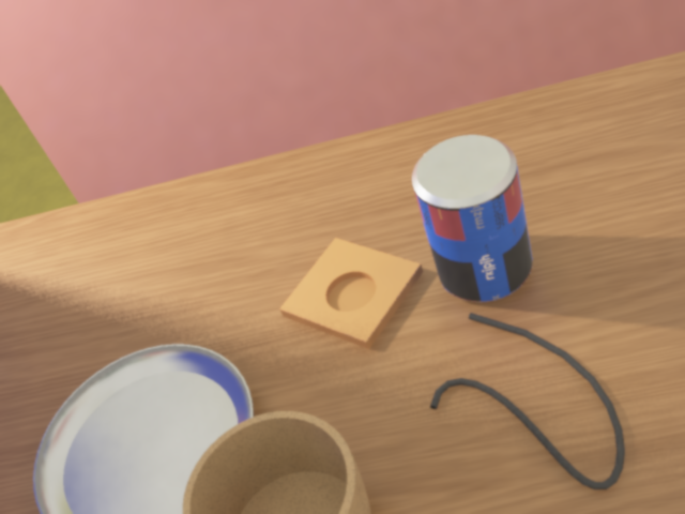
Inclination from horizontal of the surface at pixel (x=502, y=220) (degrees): 90
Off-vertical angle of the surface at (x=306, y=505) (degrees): 90
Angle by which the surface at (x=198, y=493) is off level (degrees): 89
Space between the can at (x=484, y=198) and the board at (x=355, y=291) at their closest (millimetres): 13
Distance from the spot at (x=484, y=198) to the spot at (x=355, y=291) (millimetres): 159
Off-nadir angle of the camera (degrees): 45
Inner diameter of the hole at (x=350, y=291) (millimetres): 42
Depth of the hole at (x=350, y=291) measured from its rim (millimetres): 7
